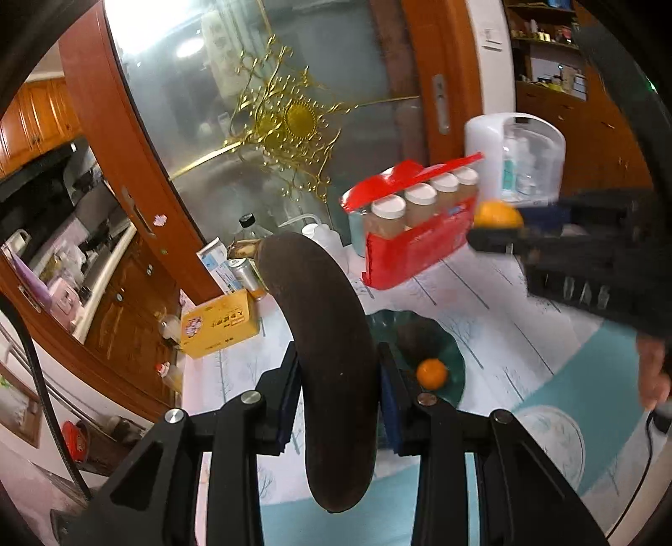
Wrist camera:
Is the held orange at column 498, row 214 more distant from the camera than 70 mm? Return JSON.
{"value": true}
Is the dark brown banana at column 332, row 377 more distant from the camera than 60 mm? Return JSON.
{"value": true}
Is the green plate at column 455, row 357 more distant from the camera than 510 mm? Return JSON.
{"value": false}
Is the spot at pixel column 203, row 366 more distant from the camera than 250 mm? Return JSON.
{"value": true}
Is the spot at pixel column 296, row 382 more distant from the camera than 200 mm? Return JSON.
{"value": false}
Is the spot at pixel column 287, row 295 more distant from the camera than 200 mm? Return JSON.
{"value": false}
